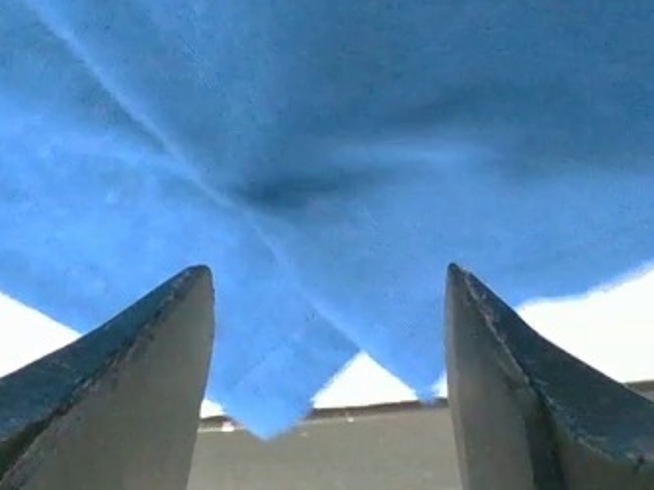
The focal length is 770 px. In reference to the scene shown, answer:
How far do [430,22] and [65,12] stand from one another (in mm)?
70

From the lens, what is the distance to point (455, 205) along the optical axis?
0.184 metres

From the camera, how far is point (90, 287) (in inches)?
8.35

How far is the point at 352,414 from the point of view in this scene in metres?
0.273

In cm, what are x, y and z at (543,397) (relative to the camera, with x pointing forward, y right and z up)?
(8.5, 2.4, -1.7)

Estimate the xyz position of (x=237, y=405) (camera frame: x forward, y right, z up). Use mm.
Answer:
(248, -28, -50)

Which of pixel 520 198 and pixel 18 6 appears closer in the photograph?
pixel 18 6

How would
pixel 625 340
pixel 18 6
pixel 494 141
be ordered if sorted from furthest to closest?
pixel 625 340 > pixel 494 141 > pixel 18 6

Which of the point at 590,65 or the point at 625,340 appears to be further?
the point at 625,340

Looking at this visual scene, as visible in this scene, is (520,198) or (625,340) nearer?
(520,198)

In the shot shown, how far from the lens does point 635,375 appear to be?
0.268 meters

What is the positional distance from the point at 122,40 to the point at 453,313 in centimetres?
8.3

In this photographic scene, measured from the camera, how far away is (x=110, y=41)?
0.151 metres

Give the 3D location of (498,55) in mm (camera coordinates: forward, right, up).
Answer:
(152, 35, 38)

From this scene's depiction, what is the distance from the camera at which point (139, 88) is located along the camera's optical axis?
6.29 inches

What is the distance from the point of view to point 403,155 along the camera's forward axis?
17.2cm

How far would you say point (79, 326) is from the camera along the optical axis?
224mm

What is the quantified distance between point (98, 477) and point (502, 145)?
0.114m

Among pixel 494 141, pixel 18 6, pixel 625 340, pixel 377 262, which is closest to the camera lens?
pixel 18 6

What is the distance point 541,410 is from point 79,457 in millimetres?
49

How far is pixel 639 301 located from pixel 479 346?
14.7cm

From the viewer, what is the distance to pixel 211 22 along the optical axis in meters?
0.149

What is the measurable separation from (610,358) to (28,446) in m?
0.223
